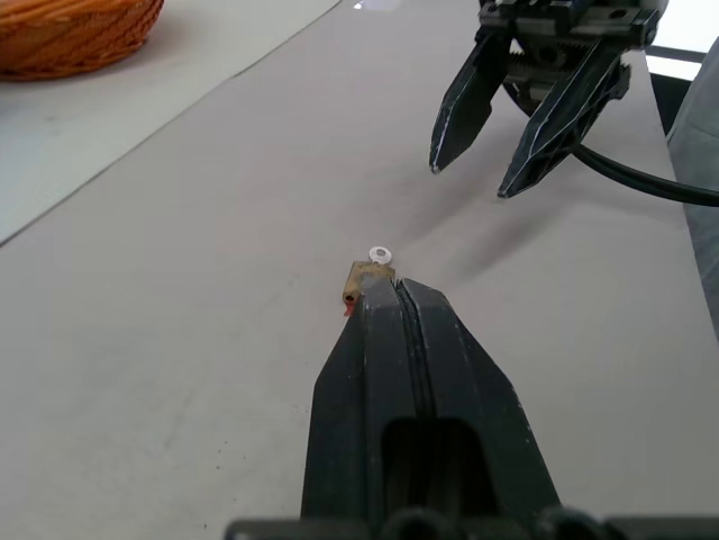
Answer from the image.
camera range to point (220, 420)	173 millimeters.
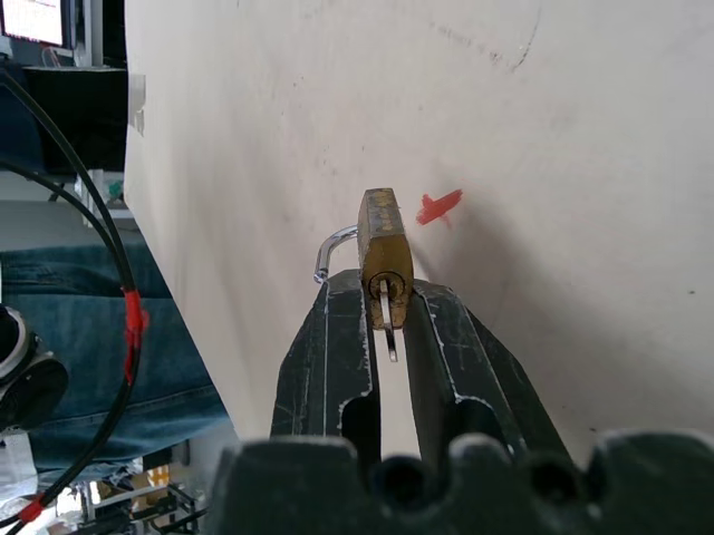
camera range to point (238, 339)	231 millimeters.
